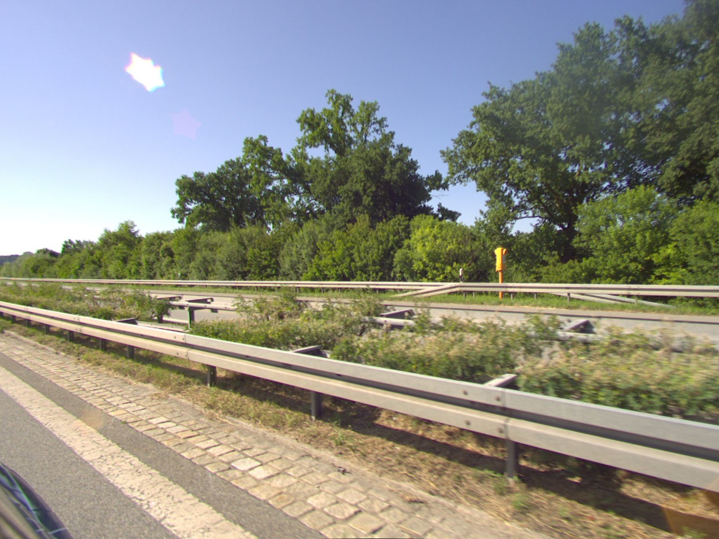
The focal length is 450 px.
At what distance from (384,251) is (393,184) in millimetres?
16498

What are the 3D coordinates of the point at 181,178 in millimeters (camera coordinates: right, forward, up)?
(-27374, 70085, 13722)

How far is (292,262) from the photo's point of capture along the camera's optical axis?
29.2 m

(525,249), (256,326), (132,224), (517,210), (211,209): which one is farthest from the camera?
(211,209)

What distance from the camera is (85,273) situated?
57569mm

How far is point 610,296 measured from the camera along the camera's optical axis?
587 inches

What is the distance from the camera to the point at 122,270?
50.3 metres

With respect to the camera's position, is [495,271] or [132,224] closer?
[495,271]

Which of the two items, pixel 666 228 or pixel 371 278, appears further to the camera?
pixel 371 278

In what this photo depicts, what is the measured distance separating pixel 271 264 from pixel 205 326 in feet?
68.5

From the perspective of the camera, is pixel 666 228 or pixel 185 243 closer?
pixel 666 228

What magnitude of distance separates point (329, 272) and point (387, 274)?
3753mm

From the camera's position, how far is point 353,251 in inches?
1024

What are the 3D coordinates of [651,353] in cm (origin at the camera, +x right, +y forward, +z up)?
(188, 282, -53)

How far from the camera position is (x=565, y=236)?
30.2 meters

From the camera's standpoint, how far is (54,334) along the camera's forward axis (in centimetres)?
1104

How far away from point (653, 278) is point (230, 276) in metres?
27.4

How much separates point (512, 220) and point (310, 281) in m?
13.4

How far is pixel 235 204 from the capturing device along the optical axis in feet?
232

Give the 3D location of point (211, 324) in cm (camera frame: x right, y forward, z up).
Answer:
(-348, 1074, -125)

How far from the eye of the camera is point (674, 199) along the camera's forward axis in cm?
1572

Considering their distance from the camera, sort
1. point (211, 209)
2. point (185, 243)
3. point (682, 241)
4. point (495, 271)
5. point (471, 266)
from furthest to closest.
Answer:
point (211, 209)
point (185, 243)
point (471, 266)
point (495, 271)
point (682, 241)

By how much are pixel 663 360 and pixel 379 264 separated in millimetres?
22164
